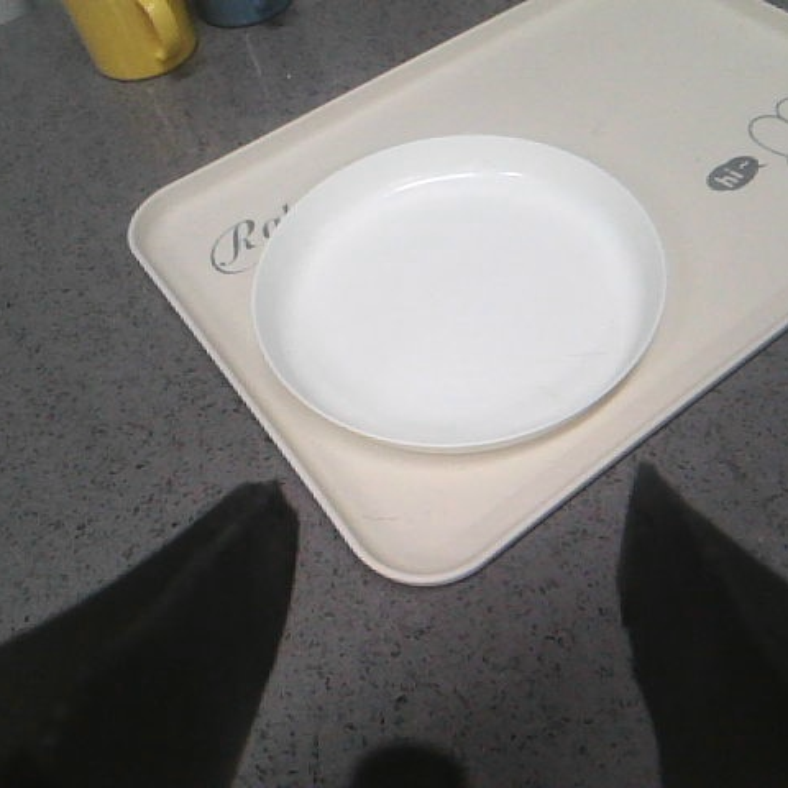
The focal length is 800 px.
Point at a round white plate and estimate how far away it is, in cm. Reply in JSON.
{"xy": [462, 288], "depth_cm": 37.8}
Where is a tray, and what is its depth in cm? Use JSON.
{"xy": [778, 151], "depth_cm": 41.8}
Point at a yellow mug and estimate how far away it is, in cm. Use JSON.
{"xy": [137, 40], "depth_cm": 48.7}
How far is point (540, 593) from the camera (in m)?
0.292
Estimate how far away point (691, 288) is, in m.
0.370
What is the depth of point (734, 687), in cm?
8.3
